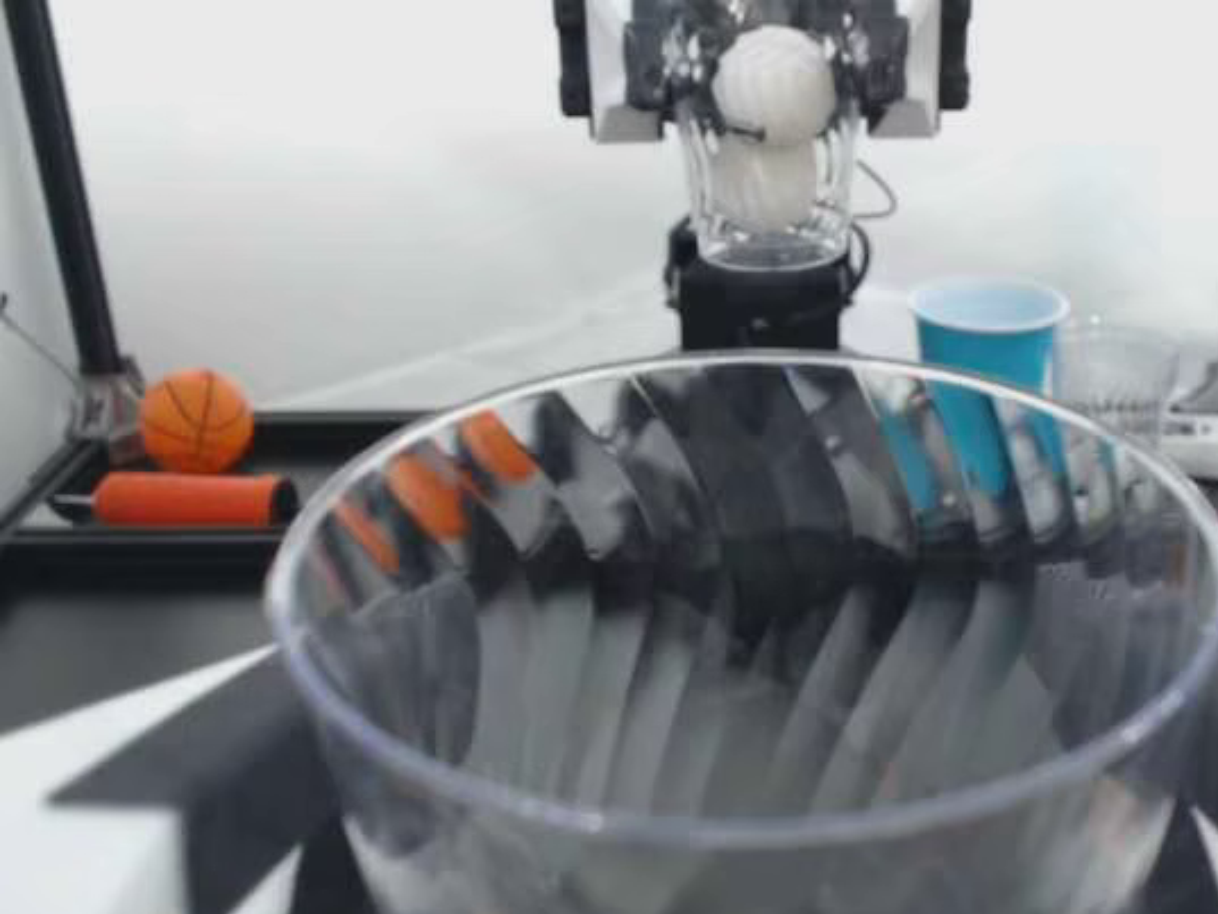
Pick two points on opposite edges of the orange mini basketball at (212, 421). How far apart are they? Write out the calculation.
Real size ≈ 6.6 cm
Opposite edges: (139, 421), (252, 421)
Apparent size = 252 − 139 = 113 px
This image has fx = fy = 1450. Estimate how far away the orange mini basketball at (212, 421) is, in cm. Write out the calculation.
Depth = focal length × real size ÷ apparent size = 1450 × 6.6 ÷ 113 = 84.7 cm
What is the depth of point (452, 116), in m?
1.001
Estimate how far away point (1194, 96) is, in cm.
94.8
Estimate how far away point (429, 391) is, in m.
1.047
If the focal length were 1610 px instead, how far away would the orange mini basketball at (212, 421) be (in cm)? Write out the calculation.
Depth = focal length × real size ÷ apparent size = 1610 × 6.6 ÷ 113 = 94.0 cm
